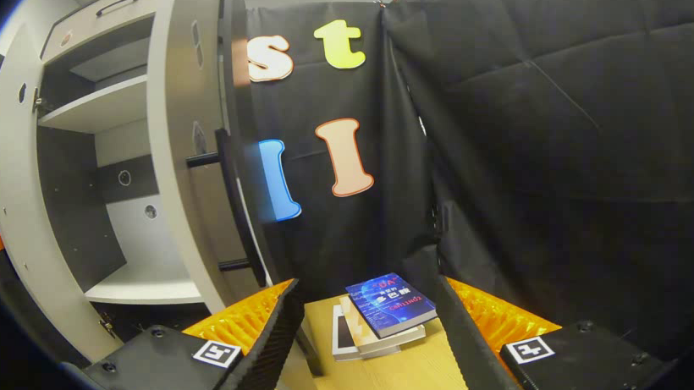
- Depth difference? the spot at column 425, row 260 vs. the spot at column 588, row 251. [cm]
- roughly 61 cm
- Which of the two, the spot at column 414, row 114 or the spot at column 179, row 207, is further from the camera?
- the spot at column 414, row 114
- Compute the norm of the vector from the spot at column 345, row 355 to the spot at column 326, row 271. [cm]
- roughly 46 cm
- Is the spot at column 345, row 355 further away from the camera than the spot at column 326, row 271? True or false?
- false
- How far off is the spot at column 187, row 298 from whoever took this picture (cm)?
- roughly 38 cm
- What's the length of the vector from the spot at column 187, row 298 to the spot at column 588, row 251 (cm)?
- roughly 83 cm
